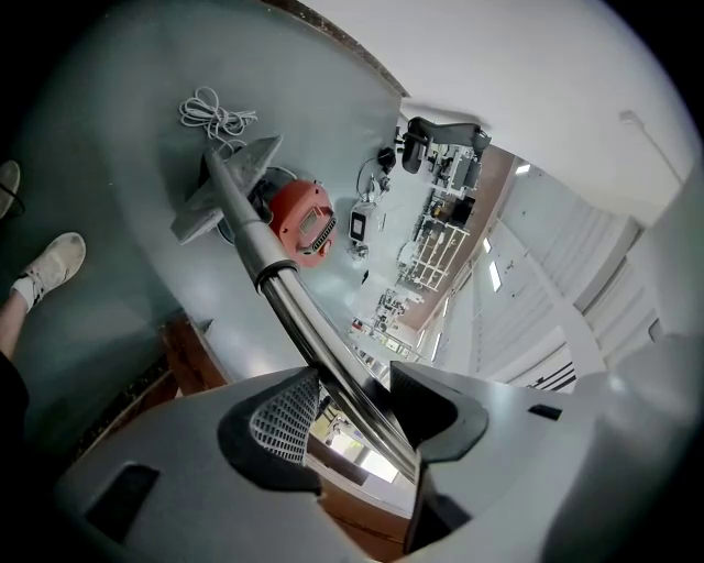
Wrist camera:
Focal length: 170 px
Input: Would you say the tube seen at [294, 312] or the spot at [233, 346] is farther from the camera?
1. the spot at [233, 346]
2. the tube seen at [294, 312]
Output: 1
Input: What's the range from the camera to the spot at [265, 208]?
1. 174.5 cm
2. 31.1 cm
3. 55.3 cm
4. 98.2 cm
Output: 2
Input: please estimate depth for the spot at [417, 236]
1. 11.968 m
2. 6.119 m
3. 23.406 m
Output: 2
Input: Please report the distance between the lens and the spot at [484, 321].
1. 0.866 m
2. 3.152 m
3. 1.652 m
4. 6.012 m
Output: 2
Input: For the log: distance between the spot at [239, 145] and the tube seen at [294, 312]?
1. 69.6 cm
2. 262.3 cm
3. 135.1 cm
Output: 1
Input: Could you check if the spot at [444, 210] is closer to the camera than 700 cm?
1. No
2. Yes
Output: 2
